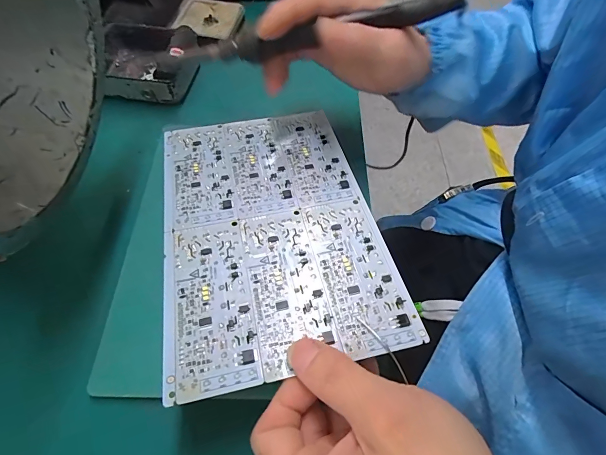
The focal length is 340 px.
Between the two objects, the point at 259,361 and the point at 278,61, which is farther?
the point at 278,61

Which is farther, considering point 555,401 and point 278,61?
point 555,401

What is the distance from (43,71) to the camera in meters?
0.23

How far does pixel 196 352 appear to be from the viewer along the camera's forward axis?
17.7 cm

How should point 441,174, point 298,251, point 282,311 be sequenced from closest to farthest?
point 282,311
point 298,251
point 441,174

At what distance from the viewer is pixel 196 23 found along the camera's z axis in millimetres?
378

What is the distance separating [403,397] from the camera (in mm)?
138

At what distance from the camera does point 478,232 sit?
0.39 metres

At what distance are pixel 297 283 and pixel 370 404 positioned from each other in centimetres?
8.1

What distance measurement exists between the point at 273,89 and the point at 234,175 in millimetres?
67

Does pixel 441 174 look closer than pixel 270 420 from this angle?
No

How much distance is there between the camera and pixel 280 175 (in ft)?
0.84

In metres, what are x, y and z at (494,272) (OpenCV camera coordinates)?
(0.193, 0.045, 0.347)

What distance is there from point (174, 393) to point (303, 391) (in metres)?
0.06

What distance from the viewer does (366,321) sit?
0.618ft

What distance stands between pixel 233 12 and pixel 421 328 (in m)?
0.38

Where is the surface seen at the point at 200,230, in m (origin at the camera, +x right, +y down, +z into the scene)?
(-0.067, 0.002, 0.225)

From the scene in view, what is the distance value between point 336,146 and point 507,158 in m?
1.11

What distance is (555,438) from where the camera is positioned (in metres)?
0.30

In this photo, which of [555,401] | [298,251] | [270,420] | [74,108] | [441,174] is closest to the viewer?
[270,420]

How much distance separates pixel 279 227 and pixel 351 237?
0.155ft

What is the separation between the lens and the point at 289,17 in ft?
0.67

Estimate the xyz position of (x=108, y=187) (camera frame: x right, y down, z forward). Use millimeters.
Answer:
(-159, -33, 281)
